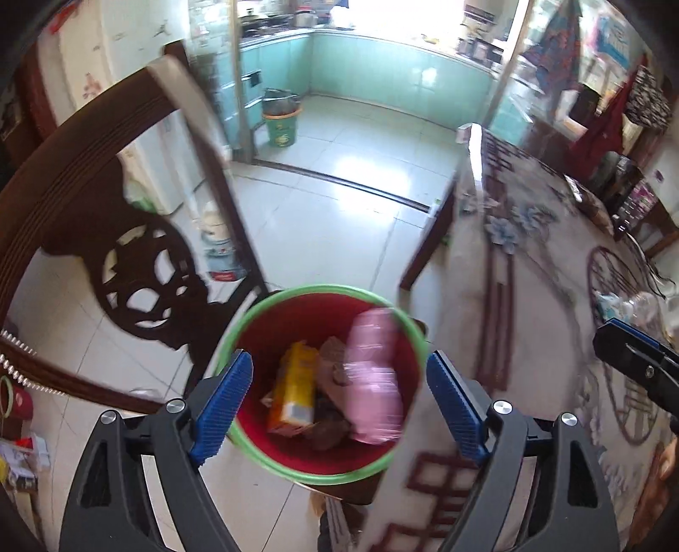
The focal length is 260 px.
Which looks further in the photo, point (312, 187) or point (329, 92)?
point (329, 92)

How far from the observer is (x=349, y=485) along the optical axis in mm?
394

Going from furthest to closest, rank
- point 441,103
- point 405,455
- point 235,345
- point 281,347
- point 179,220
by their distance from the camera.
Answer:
point 441,103
point 179,220
point 281,347
point 235,345
point 405,455

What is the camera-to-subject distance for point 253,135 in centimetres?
140.0

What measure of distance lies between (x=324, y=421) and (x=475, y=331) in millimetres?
270

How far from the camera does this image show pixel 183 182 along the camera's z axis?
0.35m

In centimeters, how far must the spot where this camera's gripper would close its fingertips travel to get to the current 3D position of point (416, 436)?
13.3

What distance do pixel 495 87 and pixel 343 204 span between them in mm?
969

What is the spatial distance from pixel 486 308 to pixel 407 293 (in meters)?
0.88

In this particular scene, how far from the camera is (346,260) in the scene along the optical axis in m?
1.17

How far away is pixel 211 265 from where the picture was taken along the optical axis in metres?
0.50

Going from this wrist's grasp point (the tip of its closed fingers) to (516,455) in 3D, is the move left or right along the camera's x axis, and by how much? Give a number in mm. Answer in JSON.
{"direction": "right", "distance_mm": 48}

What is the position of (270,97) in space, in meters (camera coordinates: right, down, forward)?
(-0.448, -1.218, 1.323)

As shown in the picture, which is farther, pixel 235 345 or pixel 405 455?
pixel 235 345

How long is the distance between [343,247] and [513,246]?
3.094 ft

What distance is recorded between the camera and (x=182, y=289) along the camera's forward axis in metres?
0.35

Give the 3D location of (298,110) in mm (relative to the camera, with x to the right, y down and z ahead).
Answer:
(-273, -1137, 1404)

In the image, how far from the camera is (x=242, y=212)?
4.161ft

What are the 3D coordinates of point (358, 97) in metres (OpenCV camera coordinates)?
(0.184, -1.862, 2.096)

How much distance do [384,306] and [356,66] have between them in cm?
253.9

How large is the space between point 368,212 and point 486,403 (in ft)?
4.35

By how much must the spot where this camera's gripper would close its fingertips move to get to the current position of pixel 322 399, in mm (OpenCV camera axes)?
(-27, 140, 246)

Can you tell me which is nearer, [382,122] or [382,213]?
[382,213]

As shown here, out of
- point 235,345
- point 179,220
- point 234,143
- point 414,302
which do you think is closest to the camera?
point 235,345

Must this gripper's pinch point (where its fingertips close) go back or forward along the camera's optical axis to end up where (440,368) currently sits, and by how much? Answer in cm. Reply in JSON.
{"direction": "back", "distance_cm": 3.4}

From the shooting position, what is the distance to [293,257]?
115.7 cm

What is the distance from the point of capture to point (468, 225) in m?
0.32
